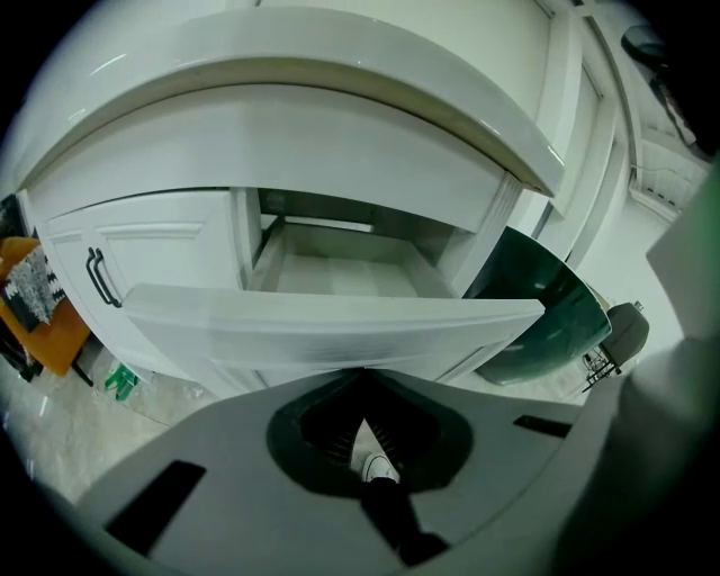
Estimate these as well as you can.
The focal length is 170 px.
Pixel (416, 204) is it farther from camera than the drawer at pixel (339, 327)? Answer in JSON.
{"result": true}
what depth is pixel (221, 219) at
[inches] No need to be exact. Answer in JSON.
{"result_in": 5}
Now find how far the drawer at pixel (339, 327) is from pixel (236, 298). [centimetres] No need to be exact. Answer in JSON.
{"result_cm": 5}
